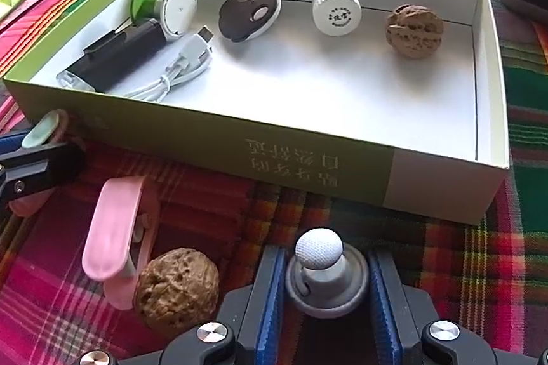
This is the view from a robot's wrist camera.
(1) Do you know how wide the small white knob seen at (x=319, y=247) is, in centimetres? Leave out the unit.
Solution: 1.3
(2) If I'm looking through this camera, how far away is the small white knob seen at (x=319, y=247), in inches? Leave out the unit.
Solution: 3.9
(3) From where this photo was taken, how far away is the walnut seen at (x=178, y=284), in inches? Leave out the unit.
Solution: 4.1
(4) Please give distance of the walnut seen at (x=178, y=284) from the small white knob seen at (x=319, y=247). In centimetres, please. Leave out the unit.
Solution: 4.3
